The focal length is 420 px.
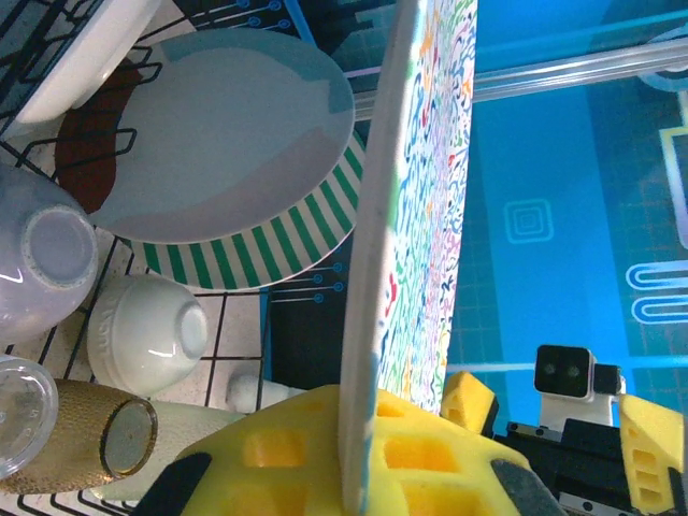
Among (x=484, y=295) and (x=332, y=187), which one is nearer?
(x=332, y=187)

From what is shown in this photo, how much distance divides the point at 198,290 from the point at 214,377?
0.12 m

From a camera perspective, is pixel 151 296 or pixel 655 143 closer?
pixel 151 296

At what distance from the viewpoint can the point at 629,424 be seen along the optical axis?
225 mm

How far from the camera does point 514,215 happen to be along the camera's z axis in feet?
2.39

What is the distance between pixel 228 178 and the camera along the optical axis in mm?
316

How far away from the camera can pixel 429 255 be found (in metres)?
0.17

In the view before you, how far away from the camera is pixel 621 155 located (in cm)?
69.8

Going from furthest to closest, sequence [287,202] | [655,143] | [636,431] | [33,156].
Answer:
1. [655,143]
2. [33,156]
3. [287,202]
4. [636,431]

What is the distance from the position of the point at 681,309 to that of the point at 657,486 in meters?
0.55

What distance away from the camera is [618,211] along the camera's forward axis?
68.6 cm

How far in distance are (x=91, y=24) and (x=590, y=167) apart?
0.74 meters

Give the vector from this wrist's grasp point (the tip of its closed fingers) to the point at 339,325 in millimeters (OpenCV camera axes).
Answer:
(-10, 90, 676)

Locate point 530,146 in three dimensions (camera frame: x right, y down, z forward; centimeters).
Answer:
(33.1, -19.6, 73.8)

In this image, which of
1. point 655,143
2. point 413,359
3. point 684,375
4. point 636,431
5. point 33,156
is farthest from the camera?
point 655,143

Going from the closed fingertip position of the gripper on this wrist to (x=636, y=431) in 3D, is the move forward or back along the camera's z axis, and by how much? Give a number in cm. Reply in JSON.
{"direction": "forward", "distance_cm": 13.1}

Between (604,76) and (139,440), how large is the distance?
2.801 feet

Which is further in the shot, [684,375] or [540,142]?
[540,142]

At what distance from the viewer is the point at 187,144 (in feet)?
1.09

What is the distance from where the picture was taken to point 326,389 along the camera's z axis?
8.7cm

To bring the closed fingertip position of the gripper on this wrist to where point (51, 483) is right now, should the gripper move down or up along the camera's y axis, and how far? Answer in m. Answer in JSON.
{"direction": "down", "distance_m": 0.103}

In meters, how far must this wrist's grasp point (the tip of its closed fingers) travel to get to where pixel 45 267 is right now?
0.22

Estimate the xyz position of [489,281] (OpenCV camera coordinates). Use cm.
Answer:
(25.1, 4.1, 72.1)

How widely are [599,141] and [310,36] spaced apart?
20.27 inches

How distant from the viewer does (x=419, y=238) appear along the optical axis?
139 mm

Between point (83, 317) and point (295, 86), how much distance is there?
0.872 feet

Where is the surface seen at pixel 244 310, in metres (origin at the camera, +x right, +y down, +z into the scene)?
(-0.160, 0.085, 0.676)
